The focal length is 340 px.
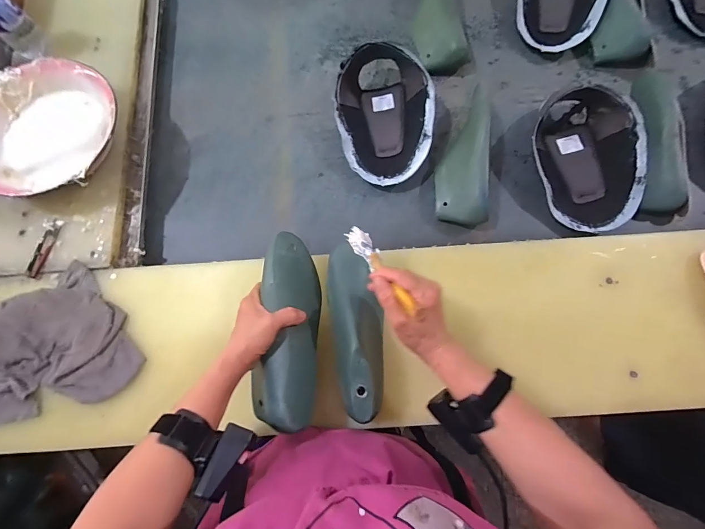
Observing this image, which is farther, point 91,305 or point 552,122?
point 552,122

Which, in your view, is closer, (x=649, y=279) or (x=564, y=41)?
(x=649, y=279)

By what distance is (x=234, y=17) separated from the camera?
726 millimetres

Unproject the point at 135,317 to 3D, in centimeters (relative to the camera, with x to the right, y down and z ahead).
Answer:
(-34.2, 8.4, 53.9)

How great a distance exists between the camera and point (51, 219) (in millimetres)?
573

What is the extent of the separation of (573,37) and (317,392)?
30.59 inches

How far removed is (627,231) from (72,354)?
891 millimetres

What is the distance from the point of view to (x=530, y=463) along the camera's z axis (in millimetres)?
324

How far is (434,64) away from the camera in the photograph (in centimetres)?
64.8

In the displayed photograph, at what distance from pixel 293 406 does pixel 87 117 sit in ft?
2.002

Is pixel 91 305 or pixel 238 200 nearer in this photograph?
pixel 91 305

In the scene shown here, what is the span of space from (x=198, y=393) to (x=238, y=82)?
0.608 metres

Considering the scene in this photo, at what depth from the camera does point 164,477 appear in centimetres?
32.0

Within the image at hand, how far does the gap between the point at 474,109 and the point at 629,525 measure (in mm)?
563

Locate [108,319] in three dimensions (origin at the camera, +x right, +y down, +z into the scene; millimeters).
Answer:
(-377, 86, 529)

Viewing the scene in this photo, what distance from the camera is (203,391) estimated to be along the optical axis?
380 millimetres

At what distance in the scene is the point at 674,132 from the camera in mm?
532

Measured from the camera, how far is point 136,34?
0.670m

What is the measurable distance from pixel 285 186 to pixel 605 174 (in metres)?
0.561

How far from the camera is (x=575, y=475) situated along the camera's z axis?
1.004 feet

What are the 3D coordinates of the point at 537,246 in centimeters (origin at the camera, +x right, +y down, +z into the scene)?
(29.2, -2.9, 53.6)
